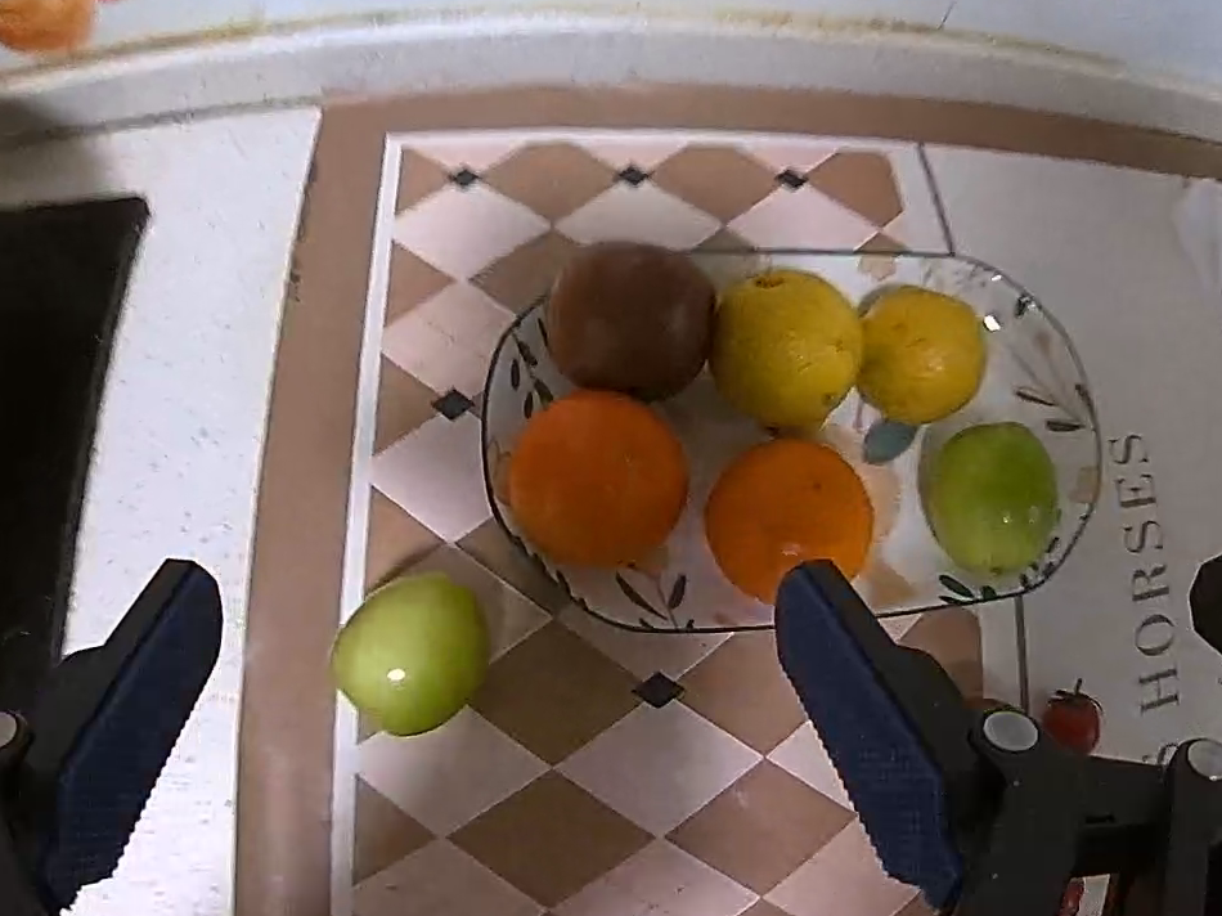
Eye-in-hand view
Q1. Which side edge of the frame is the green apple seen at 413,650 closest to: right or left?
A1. left

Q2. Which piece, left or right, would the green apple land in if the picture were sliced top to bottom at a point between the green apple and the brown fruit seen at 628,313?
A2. left

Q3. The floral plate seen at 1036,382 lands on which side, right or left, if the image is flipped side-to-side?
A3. left

